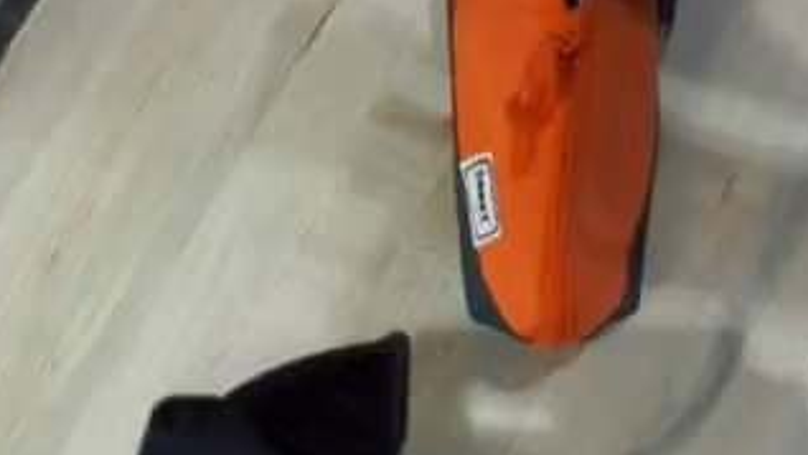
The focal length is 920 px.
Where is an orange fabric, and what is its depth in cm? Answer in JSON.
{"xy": [555, 67], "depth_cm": 34.6}
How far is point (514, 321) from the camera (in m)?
0.391
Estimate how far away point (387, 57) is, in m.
0.456
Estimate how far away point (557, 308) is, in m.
0.372
